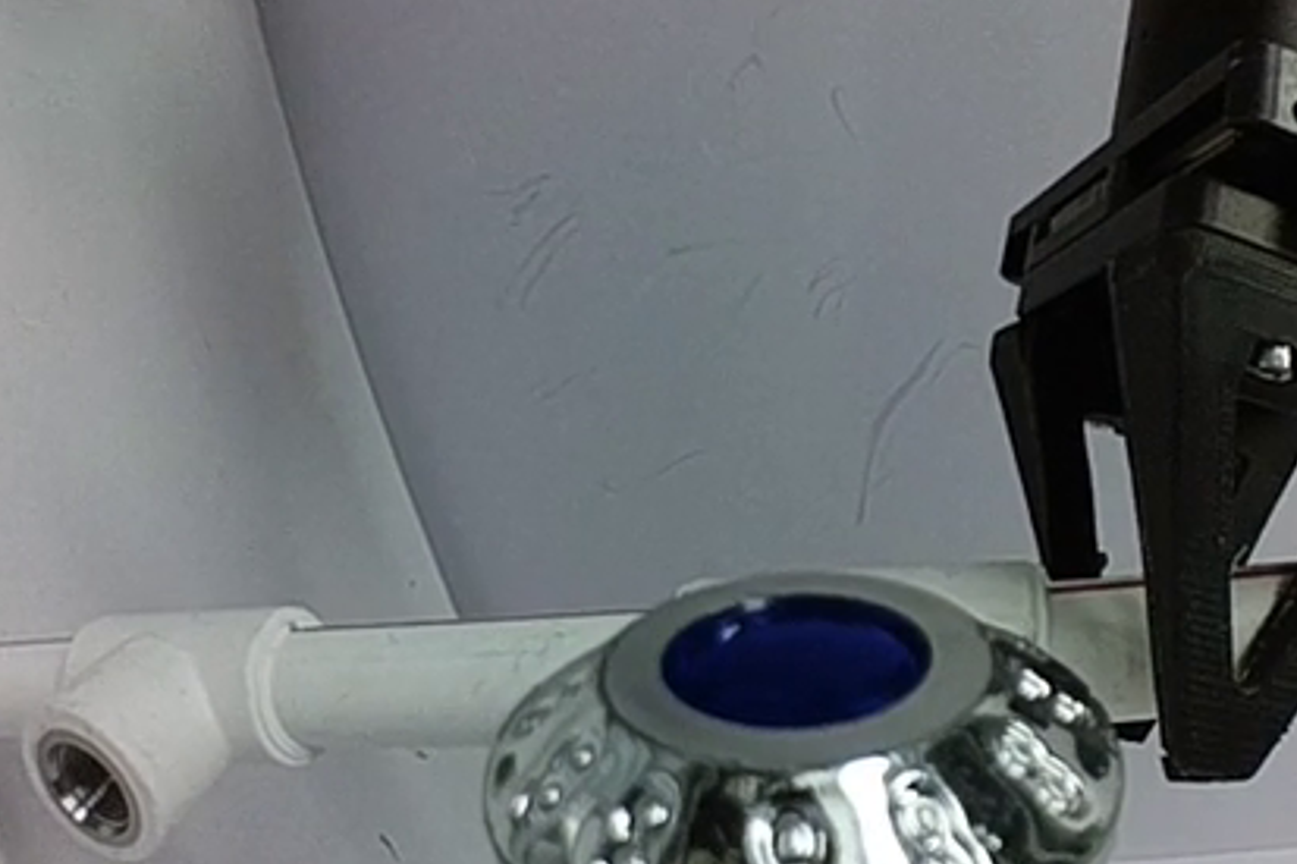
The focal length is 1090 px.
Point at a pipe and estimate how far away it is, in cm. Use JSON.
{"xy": [488, 677], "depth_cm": 19.1}
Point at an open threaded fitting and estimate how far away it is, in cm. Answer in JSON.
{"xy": [92, 774], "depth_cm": 18.2}
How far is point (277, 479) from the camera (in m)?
0.467
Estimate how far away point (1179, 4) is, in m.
0.176
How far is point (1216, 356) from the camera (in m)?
0.144
